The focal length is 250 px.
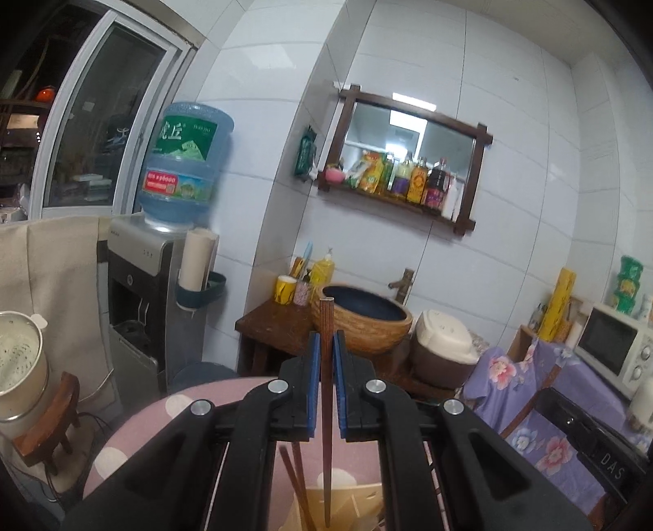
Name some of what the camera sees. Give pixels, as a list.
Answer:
- cream utensil holder (359, 507)
- dark wooden chopstick (325, 429)

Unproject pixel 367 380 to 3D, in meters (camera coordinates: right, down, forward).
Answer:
(0.014, 0.038, 0.083)

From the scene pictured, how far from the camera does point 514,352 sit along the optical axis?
102.4 centimetres

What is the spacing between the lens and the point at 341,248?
1.16 metres

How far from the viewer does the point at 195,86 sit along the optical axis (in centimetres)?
72.1

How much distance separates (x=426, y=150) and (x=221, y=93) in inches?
36.91

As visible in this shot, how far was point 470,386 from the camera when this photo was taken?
67.9 cm

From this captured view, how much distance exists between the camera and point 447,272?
1.08 m

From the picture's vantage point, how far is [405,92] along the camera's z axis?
958 millimetres

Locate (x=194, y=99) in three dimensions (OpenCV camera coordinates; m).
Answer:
(-0.563, -0.743, 0.759)

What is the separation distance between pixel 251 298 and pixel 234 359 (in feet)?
0.89

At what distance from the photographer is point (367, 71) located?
97.1cm

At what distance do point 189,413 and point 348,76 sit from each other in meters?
1.43

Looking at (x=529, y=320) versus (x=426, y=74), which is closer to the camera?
(x=426, y=74)

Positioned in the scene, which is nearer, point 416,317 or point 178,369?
point 178,369

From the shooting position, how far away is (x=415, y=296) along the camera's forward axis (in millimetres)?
1130

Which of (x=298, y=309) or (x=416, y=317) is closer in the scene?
(x=298, y=309)

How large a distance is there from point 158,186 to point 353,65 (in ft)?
3.70
